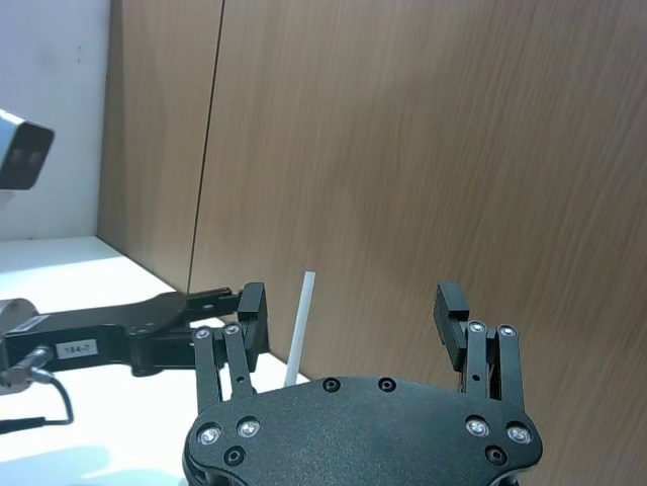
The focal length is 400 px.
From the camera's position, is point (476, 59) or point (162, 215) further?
point (162, 215)

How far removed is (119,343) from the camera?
237 mm

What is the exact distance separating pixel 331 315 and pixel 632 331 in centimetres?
30.3

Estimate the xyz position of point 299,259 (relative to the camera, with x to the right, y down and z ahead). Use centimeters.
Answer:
(-3.4, 2.2, 52.7)

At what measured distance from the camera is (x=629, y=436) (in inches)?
12.40

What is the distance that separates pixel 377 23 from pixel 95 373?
508 mm

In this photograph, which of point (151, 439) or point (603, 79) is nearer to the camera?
point (603, 79)

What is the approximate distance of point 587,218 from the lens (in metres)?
0.33

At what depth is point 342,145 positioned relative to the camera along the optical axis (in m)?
0.47

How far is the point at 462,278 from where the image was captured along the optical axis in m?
0.39

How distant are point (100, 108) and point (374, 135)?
63.6 centimetres

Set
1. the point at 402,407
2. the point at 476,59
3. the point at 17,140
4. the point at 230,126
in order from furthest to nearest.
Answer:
the point at 230,126 → the point at 476,59 → the point at 17,140 → the point at 402,407

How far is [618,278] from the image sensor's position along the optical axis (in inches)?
12.40

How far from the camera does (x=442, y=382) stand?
411 millimetres

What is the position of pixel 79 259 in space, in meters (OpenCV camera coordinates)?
(-0.475, 0.032, 0.760)

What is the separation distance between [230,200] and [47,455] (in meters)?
0.37

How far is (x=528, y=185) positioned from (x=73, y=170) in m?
0.83

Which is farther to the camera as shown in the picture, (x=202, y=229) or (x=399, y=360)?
(x=202, y=229)

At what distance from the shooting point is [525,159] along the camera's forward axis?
0.35 metres

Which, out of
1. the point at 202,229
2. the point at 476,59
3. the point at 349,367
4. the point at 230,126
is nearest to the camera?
the point at 476,59

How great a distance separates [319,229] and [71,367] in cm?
31.7

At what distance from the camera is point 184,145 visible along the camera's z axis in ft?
2.13

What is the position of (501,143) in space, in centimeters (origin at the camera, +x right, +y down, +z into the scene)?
(16.3, -9.2, 36.4)
